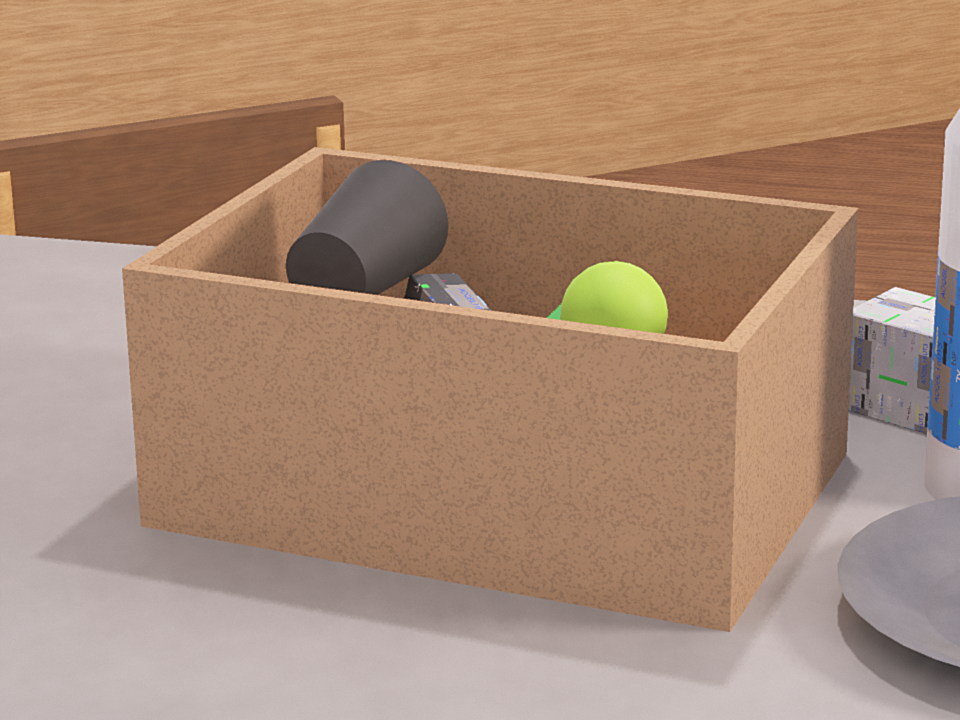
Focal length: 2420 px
Q: Determine whether the surface at x=757, y=577 or the surface at x=393, y=7 is closer to the camera.
A: The surface at x=757, y=577
Q: Checking: how far is the surface at x=164, y=454 from my camera right now, in m?
A: 1.48 meters
Q: At what distance from the camera does the cup at x=371, y=231 appear, in m?
A: 1.48 meters
Q: Tell me the distance between the camera and the surface at x=795, y=406. (in m)
A: 1.44 meters
Q: Depth estimate for the surface at x=417, y=676, please. (in m)
A: 1.32 meters
Q: Find out if the surface at x=48, y=654 is farther than 3 meters from the camera
Yes or no?
A: No
Q: the depth at the surface at x=898, y=598, in m?
A: 1.38 meters
Q: If you measured straight from the surface at x=164, y=454 to the cup at x=371, y=231 with a ruler, what would you get, in m?
A: 0.19 meters
